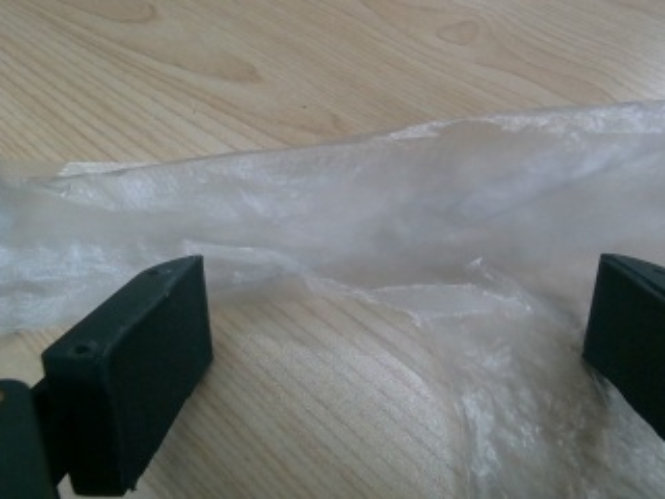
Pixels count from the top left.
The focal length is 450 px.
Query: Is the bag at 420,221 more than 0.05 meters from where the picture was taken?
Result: Yes
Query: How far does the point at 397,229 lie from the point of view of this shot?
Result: It's 0.114 meters away.
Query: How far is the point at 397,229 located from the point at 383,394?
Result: Around 0.041 meters, point to point.
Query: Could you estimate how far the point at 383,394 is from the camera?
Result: 0.095 meters from the camera.
